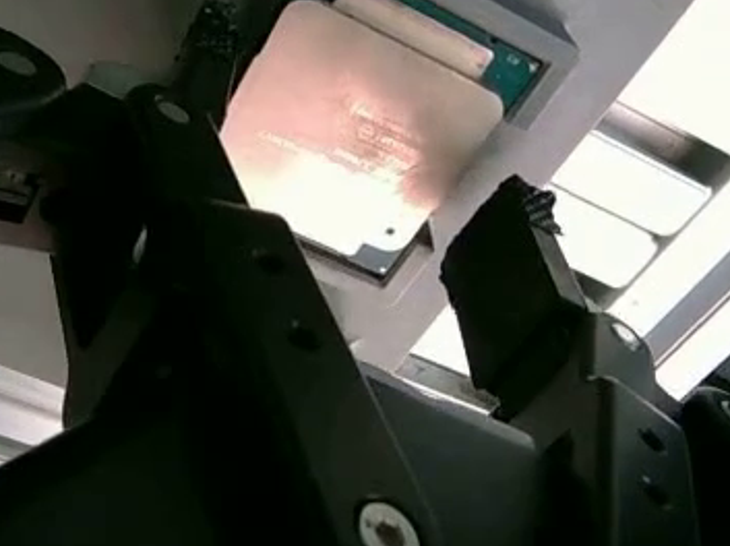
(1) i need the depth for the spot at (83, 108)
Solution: 10.8 cm
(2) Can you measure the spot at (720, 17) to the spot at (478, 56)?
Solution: 5.1 cm
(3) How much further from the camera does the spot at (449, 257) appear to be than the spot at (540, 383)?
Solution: 3.7 cm
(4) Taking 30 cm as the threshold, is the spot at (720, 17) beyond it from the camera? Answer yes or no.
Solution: no
